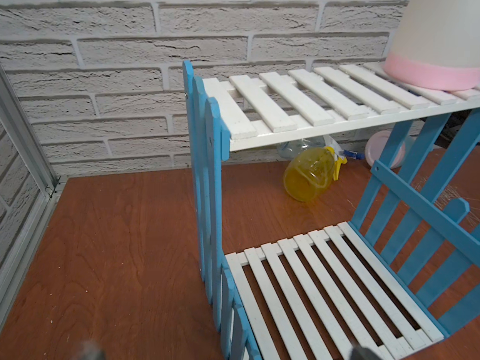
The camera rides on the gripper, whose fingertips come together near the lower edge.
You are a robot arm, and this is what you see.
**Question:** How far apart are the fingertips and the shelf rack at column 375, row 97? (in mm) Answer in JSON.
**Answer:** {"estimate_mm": 224}

